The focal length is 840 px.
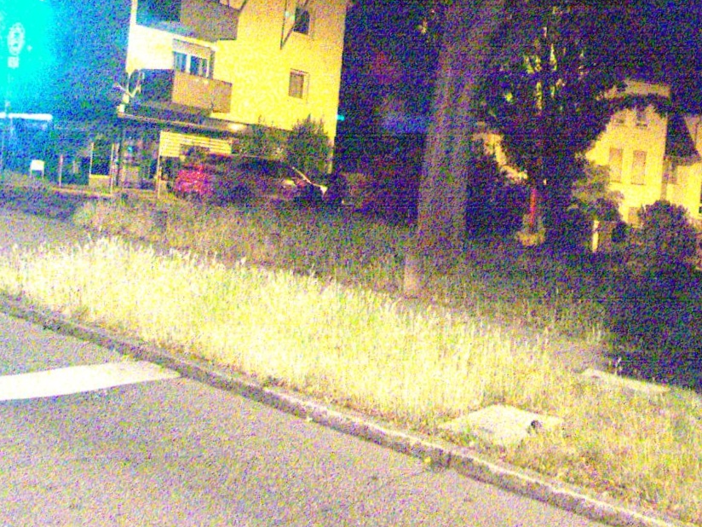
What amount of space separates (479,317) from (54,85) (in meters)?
28.3

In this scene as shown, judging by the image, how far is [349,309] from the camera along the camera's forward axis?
777 centimetres

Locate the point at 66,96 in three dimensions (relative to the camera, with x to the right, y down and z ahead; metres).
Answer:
(-10.25, -5.98, 32.87)

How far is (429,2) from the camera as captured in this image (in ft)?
75.1

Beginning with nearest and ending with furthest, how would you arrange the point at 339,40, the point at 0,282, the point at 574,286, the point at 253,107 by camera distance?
1. the point at 0,282
2. the point at 574,286
3. the point at 253,107
4. the point at 339,40

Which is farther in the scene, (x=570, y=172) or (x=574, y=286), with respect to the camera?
(x=570, y=172)

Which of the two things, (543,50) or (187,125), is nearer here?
(543,50)

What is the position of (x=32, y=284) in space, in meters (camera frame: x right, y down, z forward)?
(-2.72, 0.15, 8.02)

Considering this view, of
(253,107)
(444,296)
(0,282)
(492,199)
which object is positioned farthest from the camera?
(253,107)

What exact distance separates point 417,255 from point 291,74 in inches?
1088

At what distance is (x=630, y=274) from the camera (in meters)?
14.6

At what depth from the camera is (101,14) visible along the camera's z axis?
103 ft

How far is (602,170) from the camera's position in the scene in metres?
37.4

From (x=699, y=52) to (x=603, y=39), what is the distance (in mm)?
28368

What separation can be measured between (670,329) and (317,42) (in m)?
30.6

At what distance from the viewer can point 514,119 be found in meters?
23.7

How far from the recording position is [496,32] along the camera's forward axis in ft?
37.1

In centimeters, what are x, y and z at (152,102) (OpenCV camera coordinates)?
(-694, -559, 3155)

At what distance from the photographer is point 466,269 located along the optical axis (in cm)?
1130

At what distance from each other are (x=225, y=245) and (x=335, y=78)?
27169 millimetres

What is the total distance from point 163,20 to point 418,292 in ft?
76.9

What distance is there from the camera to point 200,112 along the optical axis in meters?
33.1

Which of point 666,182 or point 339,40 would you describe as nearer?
point 339,40
